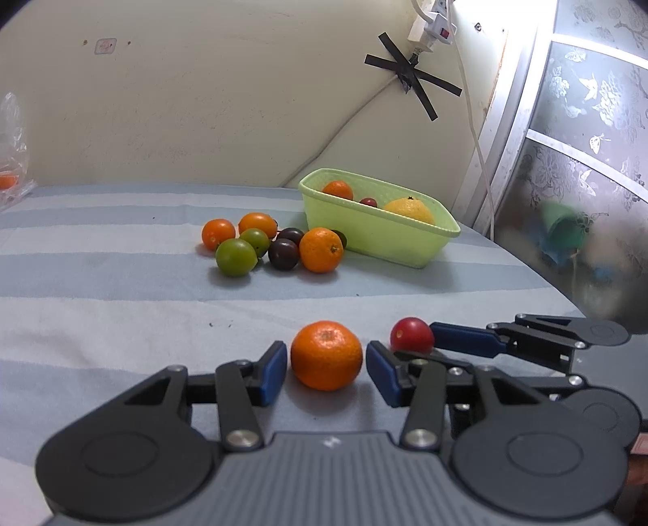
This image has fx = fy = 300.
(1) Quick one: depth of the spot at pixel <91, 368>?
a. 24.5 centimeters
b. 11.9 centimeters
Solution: b
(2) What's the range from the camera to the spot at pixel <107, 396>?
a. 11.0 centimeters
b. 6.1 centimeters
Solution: a
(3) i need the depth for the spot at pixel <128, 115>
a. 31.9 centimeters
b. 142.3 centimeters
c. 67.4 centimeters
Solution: a
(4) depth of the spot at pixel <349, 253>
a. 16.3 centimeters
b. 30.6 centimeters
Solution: b
